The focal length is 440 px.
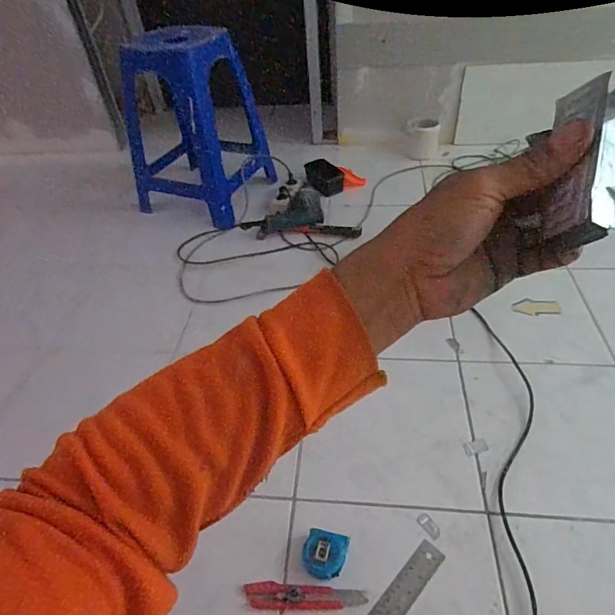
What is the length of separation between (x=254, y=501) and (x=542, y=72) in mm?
1535

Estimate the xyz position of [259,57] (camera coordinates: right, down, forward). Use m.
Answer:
(-0.159, -0.821, 1.448)

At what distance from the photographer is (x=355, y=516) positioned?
27.07 inches

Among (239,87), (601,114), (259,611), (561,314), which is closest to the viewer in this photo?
(601,114)

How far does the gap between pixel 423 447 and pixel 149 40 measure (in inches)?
44.58

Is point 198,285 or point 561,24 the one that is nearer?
point 198,285

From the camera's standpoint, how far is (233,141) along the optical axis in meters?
1.321

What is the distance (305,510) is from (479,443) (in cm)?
31.7

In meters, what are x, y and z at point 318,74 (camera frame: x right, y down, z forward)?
(0.039, -0.803, 1.521)

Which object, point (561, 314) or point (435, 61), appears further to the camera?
point (435, 61)

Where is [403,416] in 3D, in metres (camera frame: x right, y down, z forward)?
(0.176, 0.199, 0.807)

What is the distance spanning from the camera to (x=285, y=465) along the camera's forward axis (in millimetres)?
740

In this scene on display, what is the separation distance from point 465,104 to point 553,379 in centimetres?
106.7

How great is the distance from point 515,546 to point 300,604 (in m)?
0.314

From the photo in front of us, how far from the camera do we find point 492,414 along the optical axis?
2.612 feet

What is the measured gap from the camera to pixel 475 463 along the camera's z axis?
0.734m

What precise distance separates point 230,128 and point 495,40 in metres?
0.896

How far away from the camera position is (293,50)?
146.3 cm

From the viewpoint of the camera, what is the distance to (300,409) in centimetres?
25.6

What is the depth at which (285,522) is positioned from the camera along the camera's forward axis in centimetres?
67.9

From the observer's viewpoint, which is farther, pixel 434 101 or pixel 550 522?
pixel 434 101

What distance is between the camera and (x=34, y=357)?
99.2 centimetres

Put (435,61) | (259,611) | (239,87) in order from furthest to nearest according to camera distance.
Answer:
(435,61), (239,87), (259,611)
